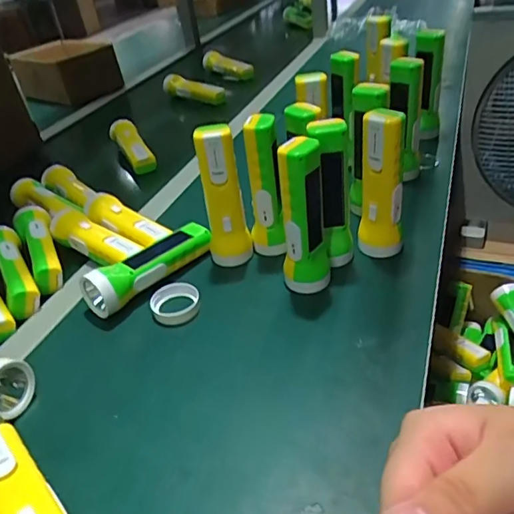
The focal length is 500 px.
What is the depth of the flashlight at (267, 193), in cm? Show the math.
Edges: (258, 113), (269, 256)
Real span ≈ 16.9 cm
Span in pixels = √((269 − 258)² + (256 − 113)²) = 143 px
Distance = focal length × real span ÷ span in pixels = 500 × 16.9 ÷ 143 = 59.1 cm
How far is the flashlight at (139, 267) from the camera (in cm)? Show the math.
Edges: (86, 304), (203, 226)
Real span ≈ 16.6 cm
Span in pixels = √((203 − 86)² + (304 − 226)²) = 141 px
Distance = focal length × real span ÷ span in pixels = 500 × 16.6 ÷ 141 = 58.9 cm
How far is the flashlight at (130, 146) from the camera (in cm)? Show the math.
Edges: (115, 120), (149, 172)
Real span ≈ 11.6 cm
Span in pixels = √((149 − 115)² + (172 − 120)²) = 62 px
Distance = focal length × real span ÷ span in pixels = 500 × 11.6 ÷ 62 = 93.5 cm
